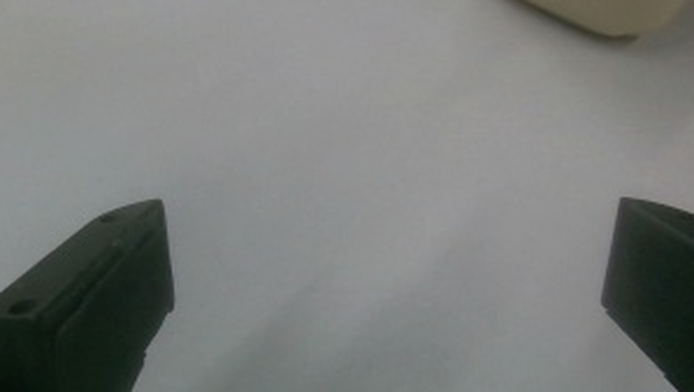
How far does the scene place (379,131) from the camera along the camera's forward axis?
177 millimetres

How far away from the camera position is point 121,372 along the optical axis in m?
0.08

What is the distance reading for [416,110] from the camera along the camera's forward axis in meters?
0.18

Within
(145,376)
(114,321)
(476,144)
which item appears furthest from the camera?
(476,144)

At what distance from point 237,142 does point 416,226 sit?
0.07m

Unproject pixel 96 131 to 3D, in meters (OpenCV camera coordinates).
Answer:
(-0.088, -0.023, 0.174)

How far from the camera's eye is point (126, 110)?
0.18 metres

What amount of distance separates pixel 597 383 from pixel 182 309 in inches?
4.33

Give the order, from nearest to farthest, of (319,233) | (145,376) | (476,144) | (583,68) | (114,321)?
(114,321) < (145,376) < (319,233) < (476,144) < (583,68)

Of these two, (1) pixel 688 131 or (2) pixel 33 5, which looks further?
(2) pixel 33 5

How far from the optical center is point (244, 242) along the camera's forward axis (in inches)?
5.91

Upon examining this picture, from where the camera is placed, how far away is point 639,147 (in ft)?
0.57

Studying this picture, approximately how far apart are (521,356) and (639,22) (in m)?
0.14

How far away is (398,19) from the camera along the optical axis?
214 mm

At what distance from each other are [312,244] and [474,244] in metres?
0.05

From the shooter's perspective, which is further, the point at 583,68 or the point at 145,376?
the point at 583,68

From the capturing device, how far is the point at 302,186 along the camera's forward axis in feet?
0.54

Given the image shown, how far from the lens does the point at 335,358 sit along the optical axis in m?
0.13

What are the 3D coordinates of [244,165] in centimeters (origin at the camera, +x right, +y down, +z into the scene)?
(-3.4, -1.0, 16.7)

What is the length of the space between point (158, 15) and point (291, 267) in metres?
0.14

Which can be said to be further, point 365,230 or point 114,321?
point 365,230

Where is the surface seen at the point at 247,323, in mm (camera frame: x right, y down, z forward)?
(-27, 34, 136)

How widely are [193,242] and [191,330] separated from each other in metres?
0.03
